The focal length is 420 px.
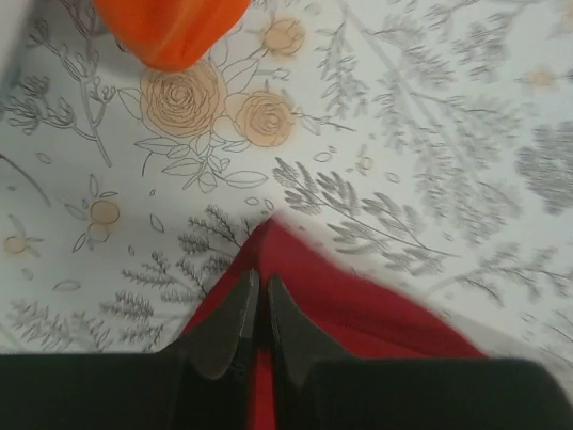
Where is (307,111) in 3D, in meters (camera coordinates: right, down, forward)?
(0.010, -0.051, 0.210)

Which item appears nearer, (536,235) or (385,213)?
(385,213)

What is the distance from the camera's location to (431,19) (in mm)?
221

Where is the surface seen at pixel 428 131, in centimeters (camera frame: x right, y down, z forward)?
(7.4, -4.4, 22.6)

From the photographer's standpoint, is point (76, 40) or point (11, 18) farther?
point (76, 40)

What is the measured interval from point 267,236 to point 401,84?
104mm

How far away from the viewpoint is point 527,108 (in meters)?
0.24

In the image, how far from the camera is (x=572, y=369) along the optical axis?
0.26 m

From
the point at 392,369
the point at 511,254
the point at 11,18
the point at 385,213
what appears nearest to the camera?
the point at 392,369

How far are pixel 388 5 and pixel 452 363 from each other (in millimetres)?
219

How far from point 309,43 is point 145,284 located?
14.2 centimetres

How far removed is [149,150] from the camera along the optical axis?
0.635 feet

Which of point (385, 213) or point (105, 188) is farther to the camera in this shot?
point (385, 213)

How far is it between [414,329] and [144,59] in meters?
0.19

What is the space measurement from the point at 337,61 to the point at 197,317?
0.14 metres

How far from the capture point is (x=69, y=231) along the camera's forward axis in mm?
188

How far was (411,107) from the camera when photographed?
8.75 inches

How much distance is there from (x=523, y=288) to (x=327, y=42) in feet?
0.59

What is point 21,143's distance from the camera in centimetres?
18.0

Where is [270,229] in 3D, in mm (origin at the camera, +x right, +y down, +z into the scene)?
(-8, 7, 208)

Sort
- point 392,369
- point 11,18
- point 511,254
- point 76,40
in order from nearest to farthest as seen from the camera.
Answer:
point 392,369, point 11,18, point 76,40, point 511,254

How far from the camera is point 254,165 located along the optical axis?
0.21 meters

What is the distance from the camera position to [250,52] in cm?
20.1
